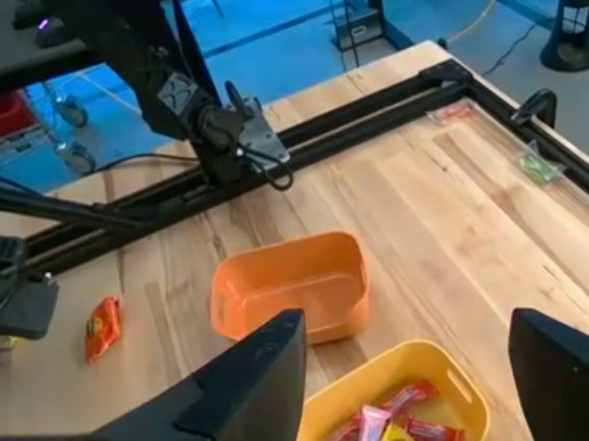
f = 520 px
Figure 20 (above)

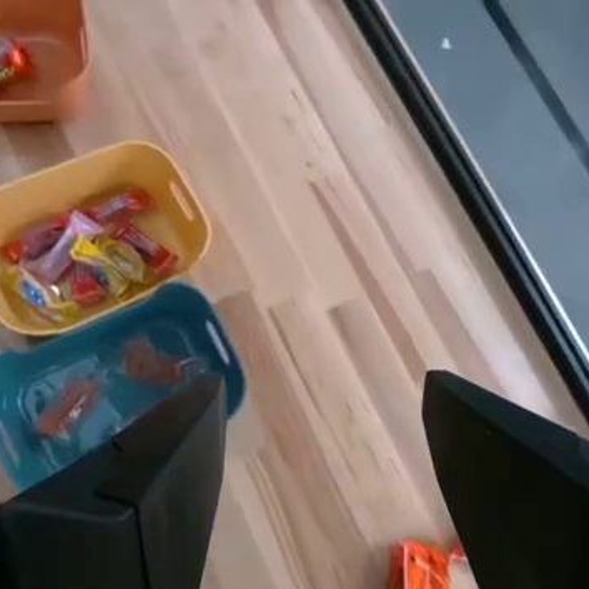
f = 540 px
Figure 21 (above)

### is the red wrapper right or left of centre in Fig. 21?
left

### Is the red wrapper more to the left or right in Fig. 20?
right

